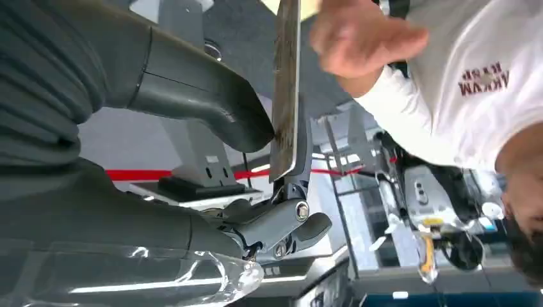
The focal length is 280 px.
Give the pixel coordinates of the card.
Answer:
(285, 89)

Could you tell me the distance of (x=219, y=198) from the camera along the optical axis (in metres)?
1.069

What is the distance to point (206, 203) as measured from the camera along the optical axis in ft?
3.331

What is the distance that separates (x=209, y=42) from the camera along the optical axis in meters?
1.745

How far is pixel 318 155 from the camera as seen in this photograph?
578.1 centimetres
